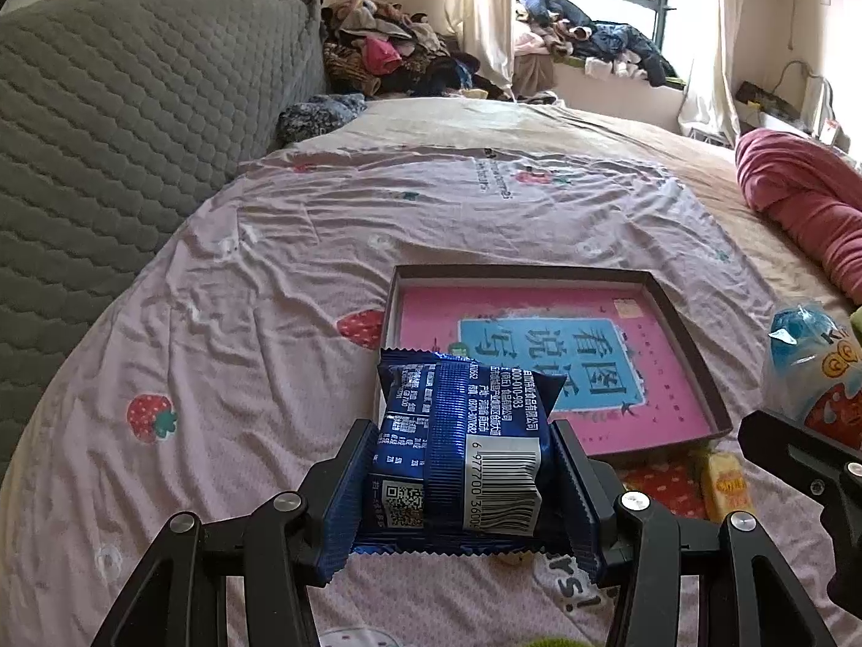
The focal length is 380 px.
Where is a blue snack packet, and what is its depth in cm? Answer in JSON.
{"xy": [462, 461], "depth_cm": 10.1}
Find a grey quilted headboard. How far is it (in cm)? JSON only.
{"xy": [196, 99], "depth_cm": 56.1}
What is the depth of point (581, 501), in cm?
8.1
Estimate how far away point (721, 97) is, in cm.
184.1
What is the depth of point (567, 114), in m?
1.237
